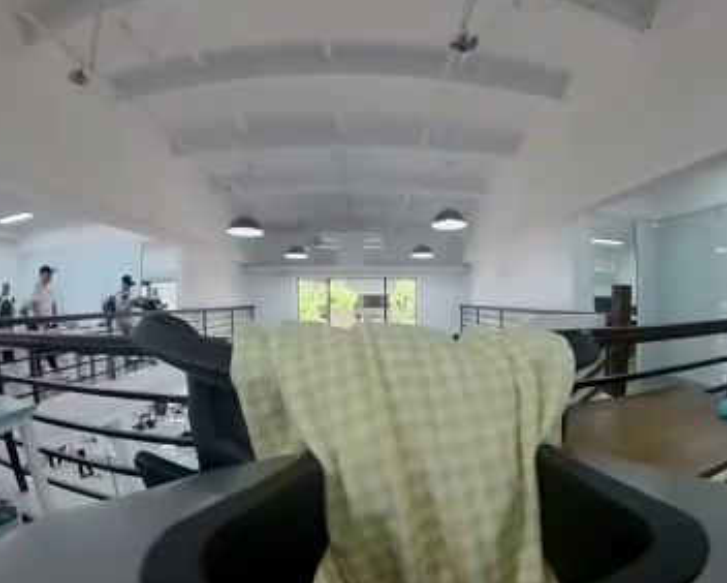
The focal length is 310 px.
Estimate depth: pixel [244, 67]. 284.3 cm.
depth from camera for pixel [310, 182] 477.7 cm.
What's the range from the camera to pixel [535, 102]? 288.2 cm.
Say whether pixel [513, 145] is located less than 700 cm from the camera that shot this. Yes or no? Yes.
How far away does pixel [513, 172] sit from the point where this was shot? 404.6 cm.
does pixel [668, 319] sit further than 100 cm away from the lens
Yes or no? Yes.
